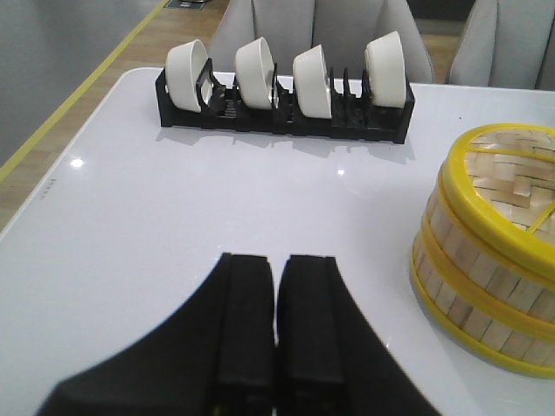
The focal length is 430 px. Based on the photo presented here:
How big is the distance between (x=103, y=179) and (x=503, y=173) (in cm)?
49.6

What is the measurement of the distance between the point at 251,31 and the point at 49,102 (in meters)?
1.725

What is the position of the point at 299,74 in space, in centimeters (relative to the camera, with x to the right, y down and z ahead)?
(3.4, -20.5, 65.3)

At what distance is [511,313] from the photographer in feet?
1.227

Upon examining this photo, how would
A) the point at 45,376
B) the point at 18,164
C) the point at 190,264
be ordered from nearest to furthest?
1. the point at 45,376
2. the point at 190,264
3. the point at 18,164

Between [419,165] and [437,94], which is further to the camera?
[437,94]

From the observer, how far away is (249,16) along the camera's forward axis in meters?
0.918

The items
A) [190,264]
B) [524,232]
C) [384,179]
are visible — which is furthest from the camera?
[384,179]

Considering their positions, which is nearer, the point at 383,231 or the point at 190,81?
the point at 383,231

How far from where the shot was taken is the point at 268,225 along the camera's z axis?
549mm

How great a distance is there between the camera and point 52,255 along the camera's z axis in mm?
498

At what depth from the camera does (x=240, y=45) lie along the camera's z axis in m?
0.912

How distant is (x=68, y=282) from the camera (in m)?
0.471

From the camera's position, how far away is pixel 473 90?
854 mm

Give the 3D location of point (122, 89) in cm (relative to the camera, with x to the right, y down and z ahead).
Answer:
(-29.1, -22.3, 80.1)

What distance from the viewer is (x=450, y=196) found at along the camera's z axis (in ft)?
1.294

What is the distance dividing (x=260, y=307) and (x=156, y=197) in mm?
515

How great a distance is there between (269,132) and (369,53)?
19.9cm

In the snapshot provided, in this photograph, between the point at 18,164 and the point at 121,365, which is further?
the point at 18,164

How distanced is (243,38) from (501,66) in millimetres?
592

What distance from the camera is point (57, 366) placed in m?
0.401

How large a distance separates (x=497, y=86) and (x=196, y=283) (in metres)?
0.873

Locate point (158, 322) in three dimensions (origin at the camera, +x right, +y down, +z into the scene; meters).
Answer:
(-0.120, 0.115, 0.441)
